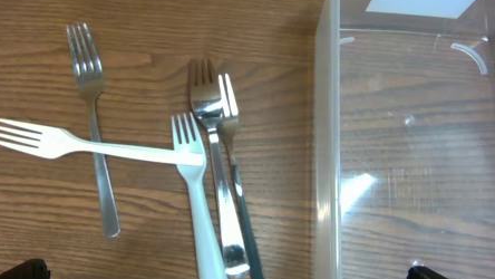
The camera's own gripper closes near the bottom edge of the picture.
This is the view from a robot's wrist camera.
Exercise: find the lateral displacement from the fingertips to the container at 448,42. 203 mm to the right
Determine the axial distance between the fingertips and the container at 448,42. 271 mm
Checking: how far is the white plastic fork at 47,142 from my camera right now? 305 mm
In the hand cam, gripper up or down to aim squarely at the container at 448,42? Up
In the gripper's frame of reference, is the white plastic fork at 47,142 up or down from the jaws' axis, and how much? 56 mm down
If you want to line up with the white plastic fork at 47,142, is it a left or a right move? Left
